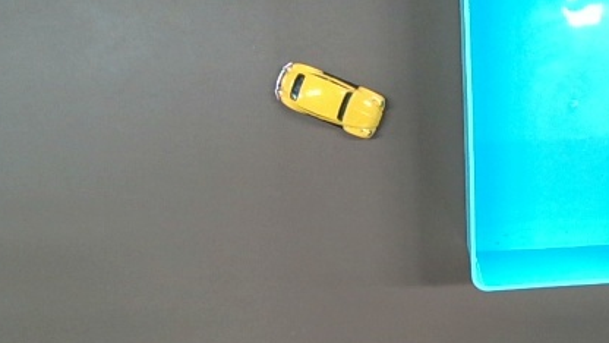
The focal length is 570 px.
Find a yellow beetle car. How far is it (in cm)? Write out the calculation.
Location: (314, 93)
Edge pixels: (279, 79), (379, 119)
Size in pixels = sqrt((379 - 279)^2 + (119 - 79)^2) = 108 px
Real size: about 10.9 cm
Depth = focal length * real size / size in pixels = 570 * 10.9 / 108 = 57.5 cm
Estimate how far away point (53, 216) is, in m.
0.619
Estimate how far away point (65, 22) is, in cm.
57.4
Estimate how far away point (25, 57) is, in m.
0.583
